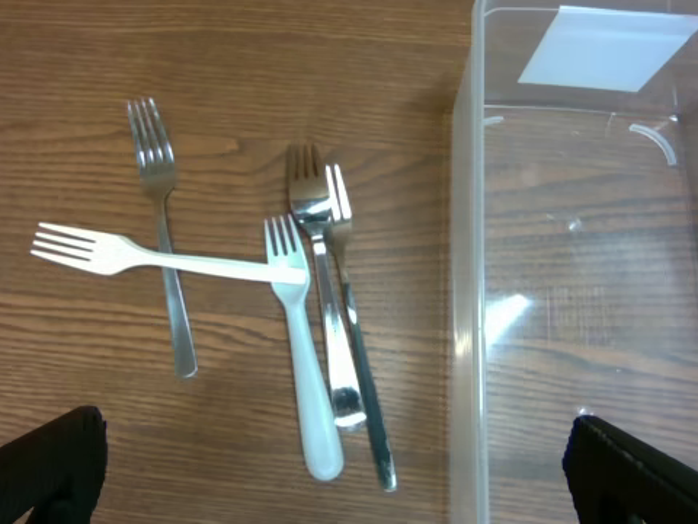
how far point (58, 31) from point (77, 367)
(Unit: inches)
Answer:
9.9in
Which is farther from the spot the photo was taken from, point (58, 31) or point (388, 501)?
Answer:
point (58, 31)
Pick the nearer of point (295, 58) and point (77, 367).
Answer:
point (77, 367)
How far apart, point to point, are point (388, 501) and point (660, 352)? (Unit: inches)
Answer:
7.6in
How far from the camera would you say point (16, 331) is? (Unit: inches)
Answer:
11.5in
